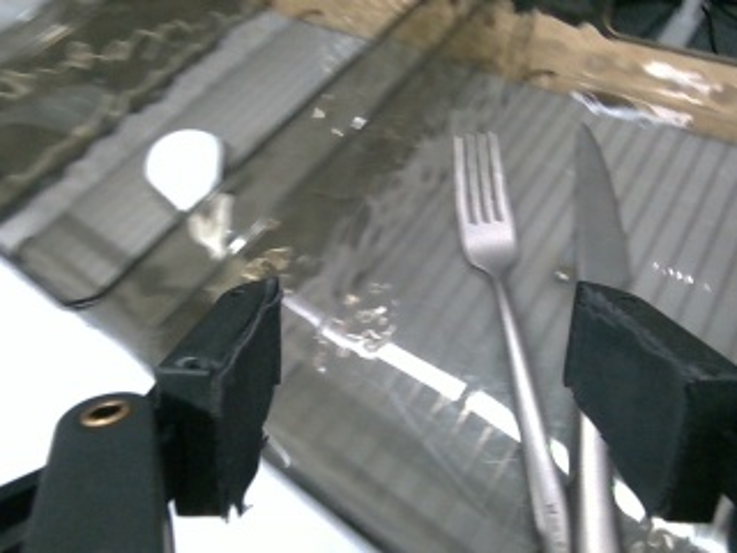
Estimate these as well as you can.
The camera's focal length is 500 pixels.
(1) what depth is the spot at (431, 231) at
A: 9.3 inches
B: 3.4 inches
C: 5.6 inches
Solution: A
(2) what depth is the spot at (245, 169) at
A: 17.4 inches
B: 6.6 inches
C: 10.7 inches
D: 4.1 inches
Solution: B
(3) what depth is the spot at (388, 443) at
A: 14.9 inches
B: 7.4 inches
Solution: B
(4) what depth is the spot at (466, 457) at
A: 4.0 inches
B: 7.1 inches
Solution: B
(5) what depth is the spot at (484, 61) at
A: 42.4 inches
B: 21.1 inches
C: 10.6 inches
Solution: C
